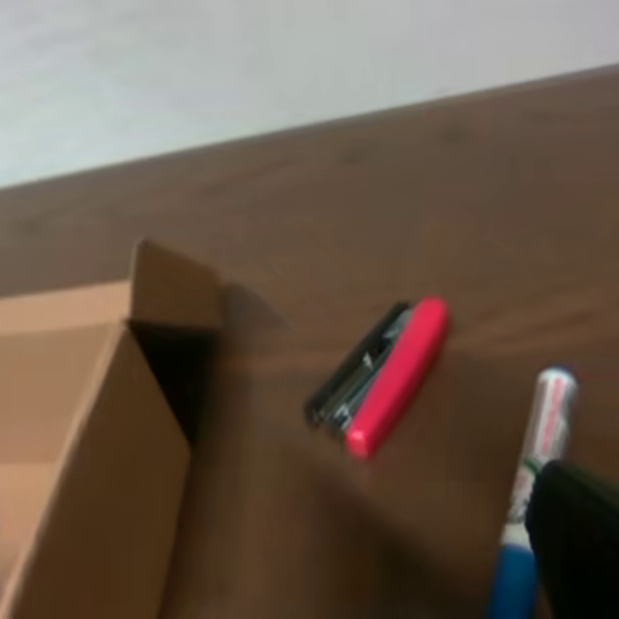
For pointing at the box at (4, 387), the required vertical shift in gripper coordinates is down.
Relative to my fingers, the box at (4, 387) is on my left.
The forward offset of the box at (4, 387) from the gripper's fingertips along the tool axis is 16.6 centimeters.
